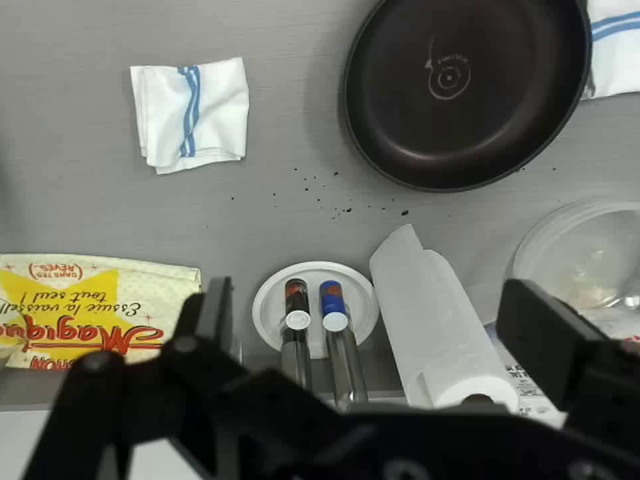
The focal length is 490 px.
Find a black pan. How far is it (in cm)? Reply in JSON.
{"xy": [467, 86], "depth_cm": 67.9}
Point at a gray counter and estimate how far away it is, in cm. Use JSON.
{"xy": [79, 200], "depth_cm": 79.7}
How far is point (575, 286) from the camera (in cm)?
79.0
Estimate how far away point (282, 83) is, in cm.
69.2
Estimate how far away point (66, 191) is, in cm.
79.0
